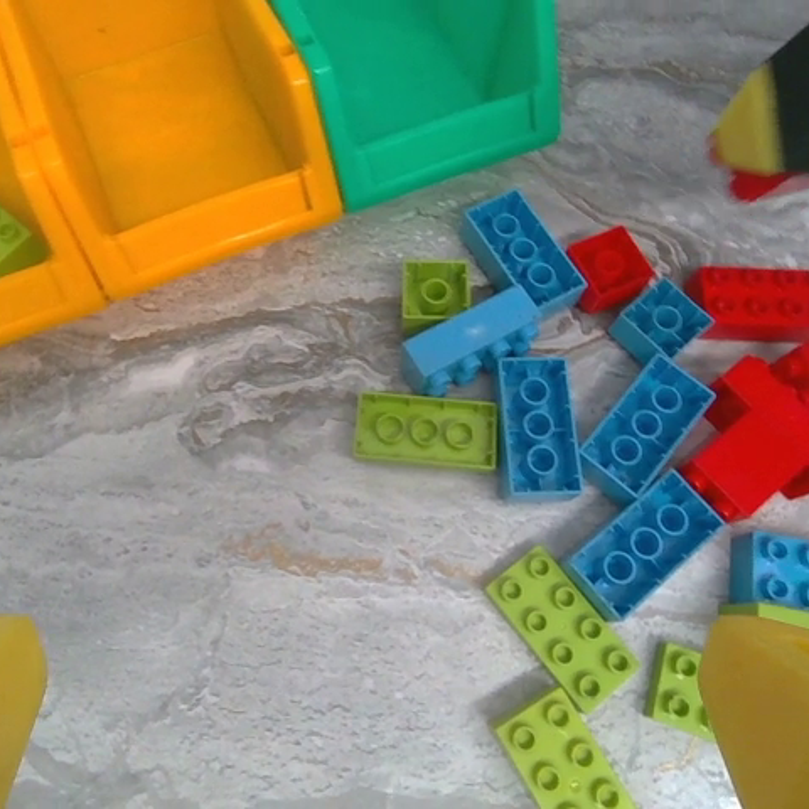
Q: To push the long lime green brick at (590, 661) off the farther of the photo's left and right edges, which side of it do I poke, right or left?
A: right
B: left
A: A: right
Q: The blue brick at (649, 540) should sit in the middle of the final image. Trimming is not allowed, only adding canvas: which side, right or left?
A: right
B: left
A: A: right
